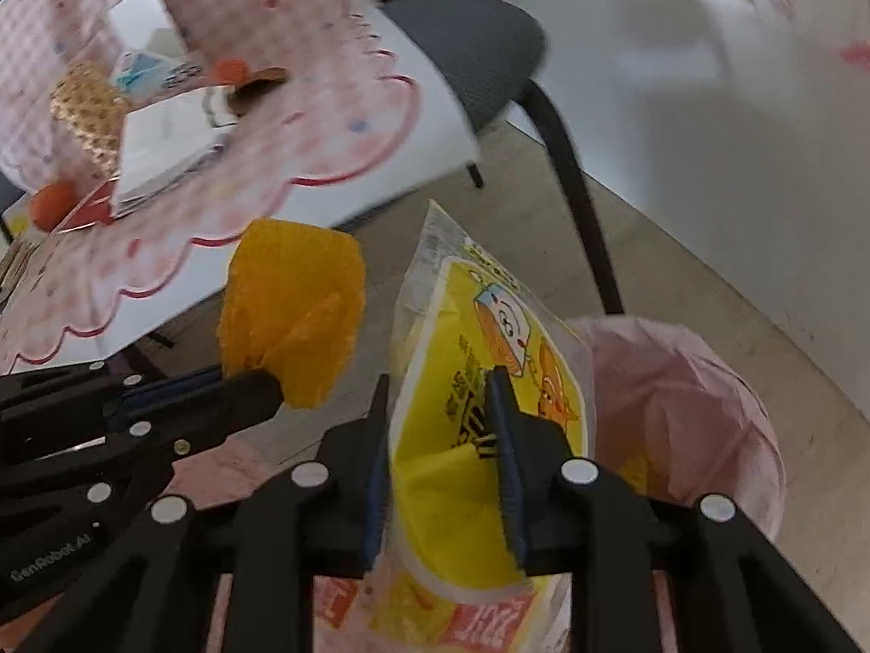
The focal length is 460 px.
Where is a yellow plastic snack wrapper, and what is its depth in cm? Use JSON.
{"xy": [290, 317], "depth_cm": 14.3}
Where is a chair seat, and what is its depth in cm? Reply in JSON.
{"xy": [477, 40], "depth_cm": 26.9}
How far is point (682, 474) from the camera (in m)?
0.314
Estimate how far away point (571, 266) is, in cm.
72.2
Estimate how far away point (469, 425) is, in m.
0.109
